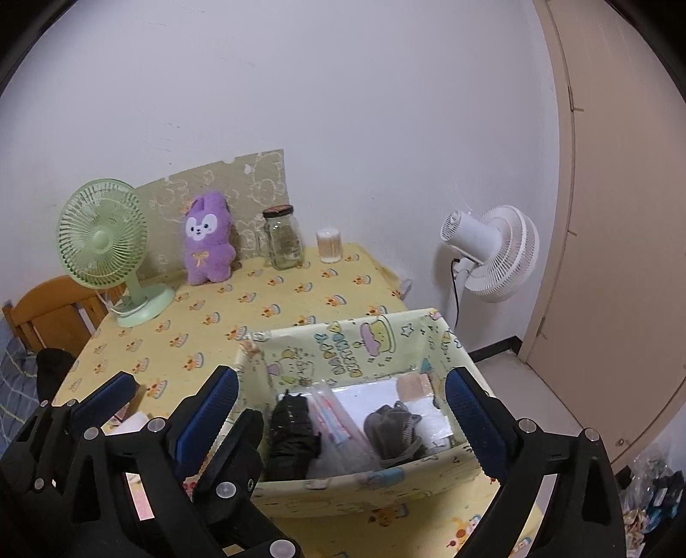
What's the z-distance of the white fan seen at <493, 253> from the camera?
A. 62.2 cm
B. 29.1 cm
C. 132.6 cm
A.
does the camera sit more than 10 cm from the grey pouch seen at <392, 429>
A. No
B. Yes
B.
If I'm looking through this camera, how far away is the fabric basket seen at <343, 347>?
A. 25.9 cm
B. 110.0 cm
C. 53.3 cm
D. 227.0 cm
A.
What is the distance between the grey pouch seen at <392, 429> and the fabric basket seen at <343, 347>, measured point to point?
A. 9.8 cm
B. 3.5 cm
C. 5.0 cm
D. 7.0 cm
A.
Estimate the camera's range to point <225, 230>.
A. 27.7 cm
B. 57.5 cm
B.
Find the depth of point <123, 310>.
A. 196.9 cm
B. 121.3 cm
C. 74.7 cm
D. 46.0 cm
D.
